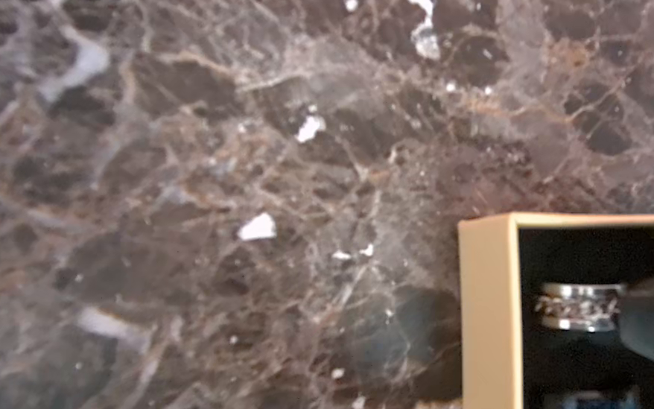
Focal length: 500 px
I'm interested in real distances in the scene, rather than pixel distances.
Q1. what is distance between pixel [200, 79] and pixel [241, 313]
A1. 4.0 cm

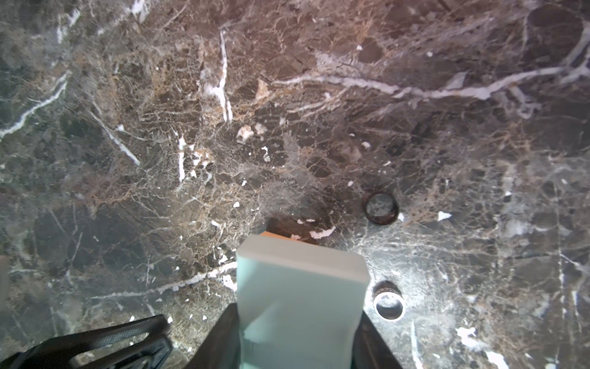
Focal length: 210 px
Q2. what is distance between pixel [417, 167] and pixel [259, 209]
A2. 12.6 cm

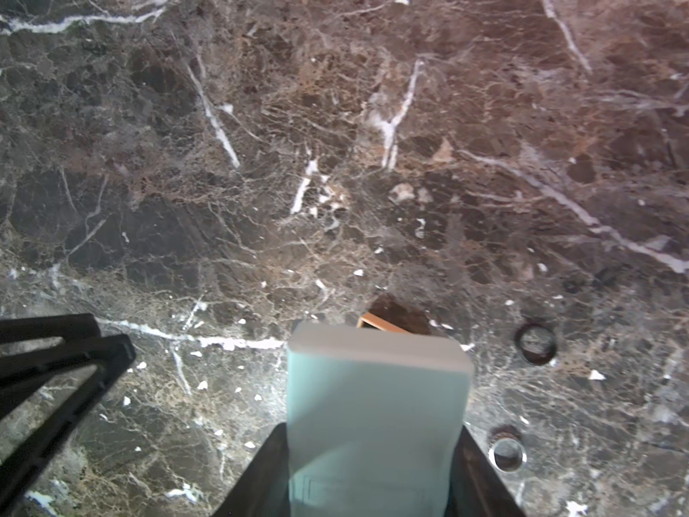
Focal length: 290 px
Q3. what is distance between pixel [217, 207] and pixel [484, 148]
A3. 19.5 cm

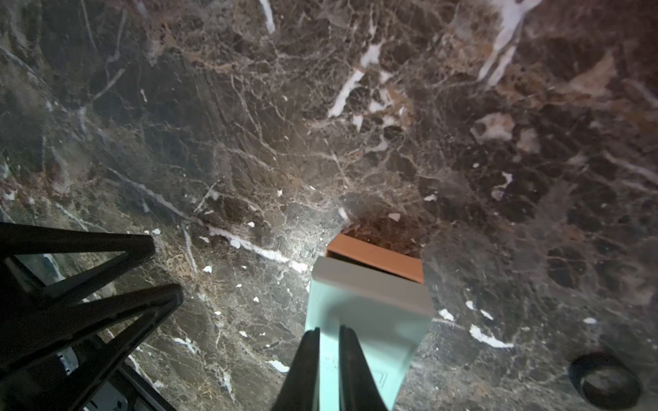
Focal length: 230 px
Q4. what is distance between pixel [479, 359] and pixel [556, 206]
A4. 8.5 cm

